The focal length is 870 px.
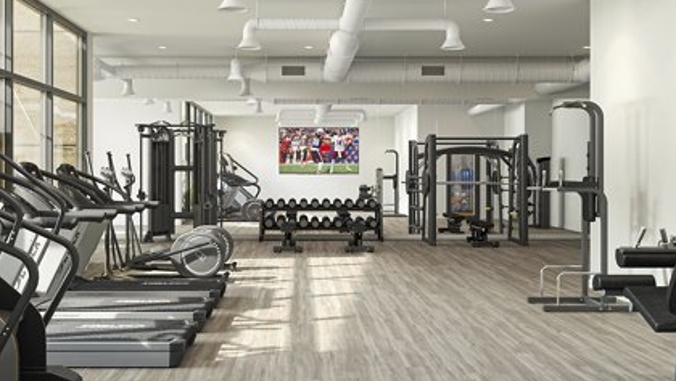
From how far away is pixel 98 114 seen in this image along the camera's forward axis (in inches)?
606

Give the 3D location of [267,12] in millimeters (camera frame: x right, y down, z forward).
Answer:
(-750, -1912, 9206)

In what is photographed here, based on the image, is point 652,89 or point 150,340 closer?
point 150,340

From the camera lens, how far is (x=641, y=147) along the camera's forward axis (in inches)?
284

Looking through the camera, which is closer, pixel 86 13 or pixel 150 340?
pixel 150 340

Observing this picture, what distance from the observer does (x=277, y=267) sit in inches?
364

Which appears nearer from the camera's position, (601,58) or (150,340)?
(150,340)

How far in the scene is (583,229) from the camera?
704 cm

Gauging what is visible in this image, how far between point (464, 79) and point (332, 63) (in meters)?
2.35

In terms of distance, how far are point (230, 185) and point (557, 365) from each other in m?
12.4

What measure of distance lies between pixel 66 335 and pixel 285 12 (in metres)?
5.27

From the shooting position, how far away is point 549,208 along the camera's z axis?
15465 millimetres

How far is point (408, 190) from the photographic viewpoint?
14.3 m

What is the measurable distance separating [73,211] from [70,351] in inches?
41.1

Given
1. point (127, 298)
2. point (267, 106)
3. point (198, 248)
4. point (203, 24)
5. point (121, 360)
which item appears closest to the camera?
point (121, 360)

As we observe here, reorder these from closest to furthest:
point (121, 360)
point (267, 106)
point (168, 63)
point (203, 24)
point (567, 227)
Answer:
1. point (121, 360)
2. point (203, 24)
3. point (168, 63)
4. point (567, 227)
5. point (267, 106)

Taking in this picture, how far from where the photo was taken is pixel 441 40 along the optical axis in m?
11.1

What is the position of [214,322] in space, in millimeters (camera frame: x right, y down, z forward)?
(-844, 904, 5918)

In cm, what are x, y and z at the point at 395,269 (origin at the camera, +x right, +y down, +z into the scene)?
(60, 83, 919)

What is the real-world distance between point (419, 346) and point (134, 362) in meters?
1.68

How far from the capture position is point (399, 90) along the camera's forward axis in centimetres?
1286

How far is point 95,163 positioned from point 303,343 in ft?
35.6

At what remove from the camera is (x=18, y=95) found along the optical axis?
8211 millimetres
